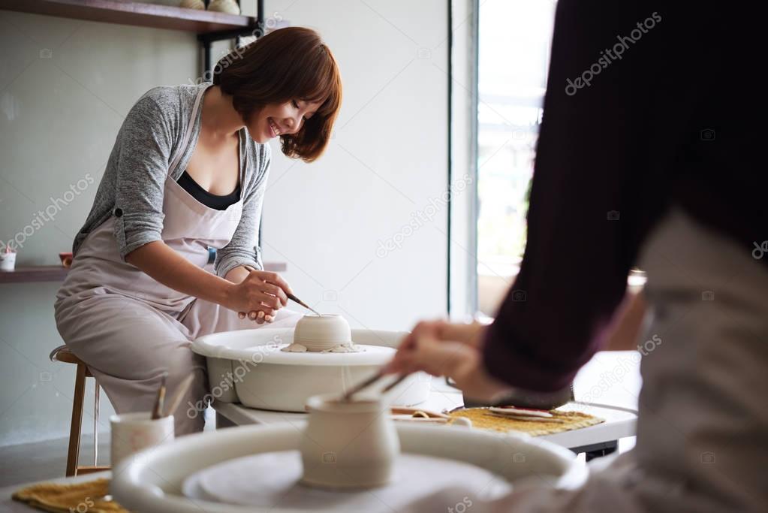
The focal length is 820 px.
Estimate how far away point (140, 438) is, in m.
0.925
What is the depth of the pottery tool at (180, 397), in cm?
91.7
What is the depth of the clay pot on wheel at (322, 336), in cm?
156.2
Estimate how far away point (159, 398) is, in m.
0.946
